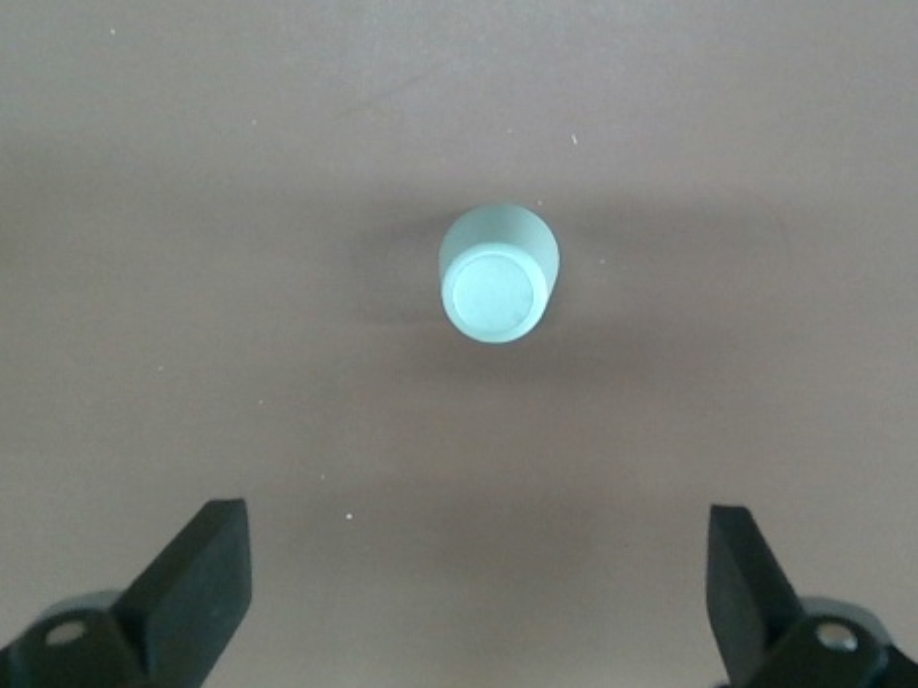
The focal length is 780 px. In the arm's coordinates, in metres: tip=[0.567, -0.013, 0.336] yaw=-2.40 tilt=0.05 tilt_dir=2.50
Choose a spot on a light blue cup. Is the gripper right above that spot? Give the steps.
Light blue cup: pixel (500, 256)
Spot straight below the gripper: (508, 274)
Offset right in the picture ≈ -0.003 m
Offset up in the picture ≈ 0.010 m
Picture right, in the arm's axes = (cos(yaw), sin(yaw)) = (cos(-2.40), sin(-2.40)) = (-0.737, -0.675)
Picture up, in the arm's axes = (-sin(yaw), cos(yaw)) = (0.675, -0.737)
Move = offset right × picture right + offset up × picture up = -0.003 × (-0.737, -0.675) + 0.010 × (0.675, -0.737) = (0.009, -0.005) m
Target = tip + move = (0.567, -0.013) + (0.009, -0.005) = (0.576, -0.018) m
Distance to move = √(0.009² + (-0.005)²) = 0.010 m
Lined up (within 0.02 m)? 0.010 < 0.02, so yes
